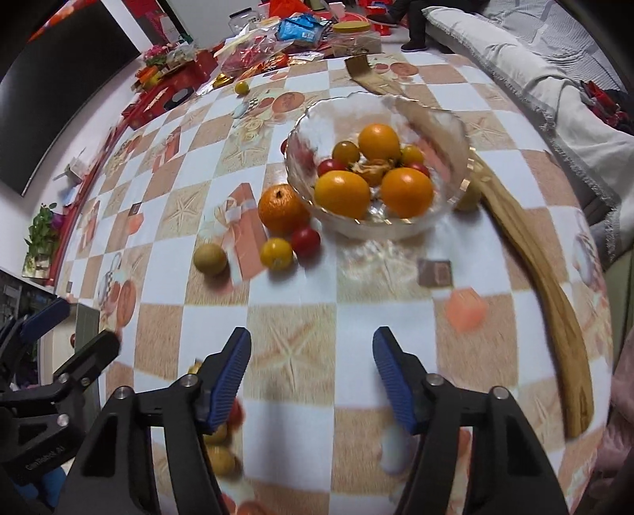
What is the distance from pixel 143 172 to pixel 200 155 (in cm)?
13.0

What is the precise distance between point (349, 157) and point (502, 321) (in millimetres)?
163

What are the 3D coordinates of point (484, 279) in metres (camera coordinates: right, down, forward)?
(0.118, 0.006, 0.136)

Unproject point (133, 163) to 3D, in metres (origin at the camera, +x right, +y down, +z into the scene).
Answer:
(-0.315, -0.190, 0.317)

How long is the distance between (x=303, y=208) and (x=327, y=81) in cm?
23.1

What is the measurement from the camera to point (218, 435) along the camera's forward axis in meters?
0.127

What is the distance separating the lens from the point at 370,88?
0.223 m

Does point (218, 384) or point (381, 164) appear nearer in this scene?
point (218, 384)

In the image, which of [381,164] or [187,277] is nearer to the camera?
[381,164]

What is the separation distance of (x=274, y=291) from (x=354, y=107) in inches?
6.21

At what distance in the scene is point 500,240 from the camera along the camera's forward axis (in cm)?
14.0

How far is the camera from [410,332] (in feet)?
0.454

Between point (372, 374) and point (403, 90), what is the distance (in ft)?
0.931

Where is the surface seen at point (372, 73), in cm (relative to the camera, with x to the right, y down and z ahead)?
(8.0, -26.1, 23.5)

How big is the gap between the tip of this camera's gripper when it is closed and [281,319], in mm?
38

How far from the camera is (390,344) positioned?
100 mm

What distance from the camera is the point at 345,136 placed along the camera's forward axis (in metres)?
0.178

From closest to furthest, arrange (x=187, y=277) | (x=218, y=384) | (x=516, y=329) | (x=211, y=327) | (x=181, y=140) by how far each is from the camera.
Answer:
1. (x=218, y=384)
2. (x=516, y=329)
3. (x=211, y=327)
4. (x=187, y=277)
5. (x=181, y=140)

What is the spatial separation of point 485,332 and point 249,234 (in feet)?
0.617

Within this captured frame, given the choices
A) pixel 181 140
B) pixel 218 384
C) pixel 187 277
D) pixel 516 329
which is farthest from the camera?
pixel 181 140

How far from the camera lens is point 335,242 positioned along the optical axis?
17.1 cm

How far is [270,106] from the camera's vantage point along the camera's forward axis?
0.254 meters

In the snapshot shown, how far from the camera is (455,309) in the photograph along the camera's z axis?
0.443 feet

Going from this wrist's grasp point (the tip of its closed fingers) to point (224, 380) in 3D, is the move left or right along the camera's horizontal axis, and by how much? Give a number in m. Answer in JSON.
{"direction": "left", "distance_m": 0.033}

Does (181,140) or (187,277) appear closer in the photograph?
(187,277)

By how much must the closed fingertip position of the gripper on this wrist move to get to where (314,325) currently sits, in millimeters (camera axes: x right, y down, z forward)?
(1, -1, 25)

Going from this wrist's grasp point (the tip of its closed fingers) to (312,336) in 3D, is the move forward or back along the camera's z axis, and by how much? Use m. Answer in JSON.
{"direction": "forward", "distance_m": 0.023}
